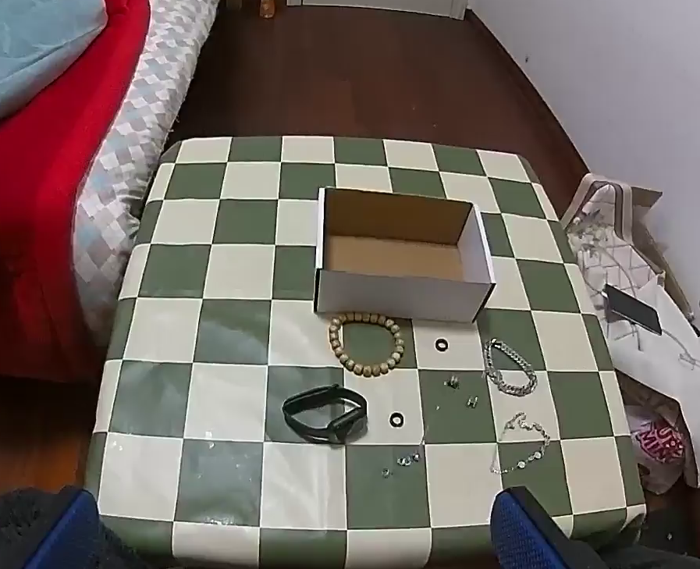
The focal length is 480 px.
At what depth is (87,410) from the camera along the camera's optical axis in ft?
2.702

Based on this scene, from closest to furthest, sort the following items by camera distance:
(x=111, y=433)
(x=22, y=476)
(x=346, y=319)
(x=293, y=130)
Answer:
(x=111, y=433), (x=346, y=319), (x=22, y=476), (x=293, y=130)

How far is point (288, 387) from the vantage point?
1.475 ft

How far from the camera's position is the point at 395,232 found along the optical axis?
1.881ft

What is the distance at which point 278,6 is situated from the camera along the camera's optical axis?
2179mm

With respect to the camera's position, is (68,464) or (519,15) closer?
(68,464)

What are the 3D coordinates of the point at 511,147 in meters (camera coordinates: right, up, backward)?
(0.565, 0.485, -1.559)

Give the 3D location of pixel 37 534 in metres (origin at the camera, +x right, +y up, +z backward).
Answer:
(-0.061, -0.048, -0.070)

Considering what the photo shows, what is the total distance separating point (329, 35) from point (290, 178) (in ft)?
5.450

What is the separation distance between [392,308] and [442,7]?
7.815 ft

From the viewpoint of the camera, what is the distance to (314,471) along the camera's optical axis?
40.1cm

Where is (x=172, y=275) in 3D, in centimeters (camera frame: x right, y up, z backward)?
(-20.0, 1.4, -51.7)

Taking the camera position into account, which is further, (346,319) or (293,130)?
(293,130)

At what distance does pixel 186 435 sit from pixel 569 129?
1602 mm

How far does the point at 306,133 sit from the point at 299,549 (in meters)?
1.296

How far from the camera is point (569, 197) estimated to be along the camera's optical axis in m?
1.434

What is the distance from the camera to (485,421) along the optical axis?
0.450m

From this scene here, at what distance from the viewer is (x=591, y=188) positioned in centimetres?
95.2

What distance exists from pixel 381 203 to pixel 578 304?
0.911 feet

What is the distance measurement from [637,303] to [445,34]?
176.9 centimetres

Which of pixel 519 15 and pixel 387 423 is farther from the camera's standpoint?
pixel 519 15

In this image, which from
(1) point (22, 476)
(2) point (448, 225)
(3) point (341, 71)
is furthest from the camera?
(3) point (341, 71)

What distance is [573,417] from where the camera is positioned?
46.3 cm
